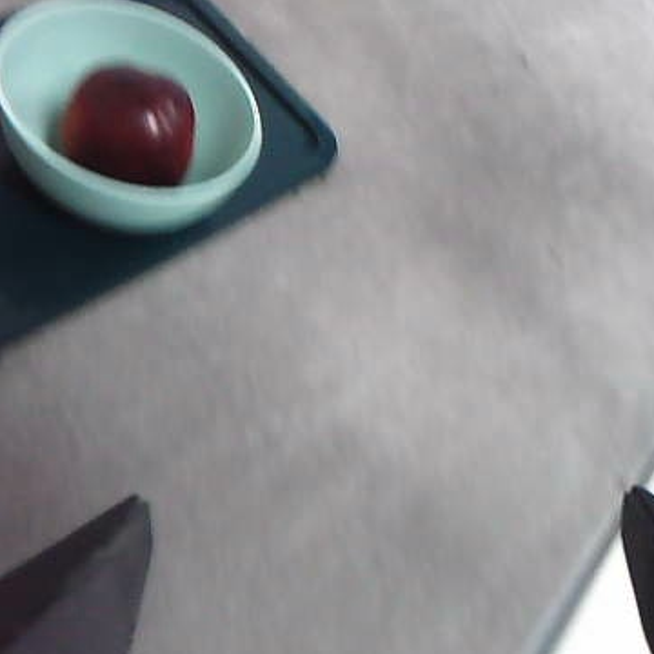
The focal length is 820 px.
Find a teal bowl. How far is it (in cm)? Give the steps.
Pixel: (59, 39)
Edges: (22, 11), (217, 206)
Size in pixels = √((217 − 22)² + (206 − 11)²) = 276 px
Real size ≈ 12.3 cm
Depth = focal length × real size / size in pixels = 820 × 12.3 / 276 = 36.5 cm
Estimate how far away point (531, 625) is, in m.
0.398
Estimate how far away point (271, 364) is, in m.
0.412
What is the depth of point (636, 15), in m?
0.811
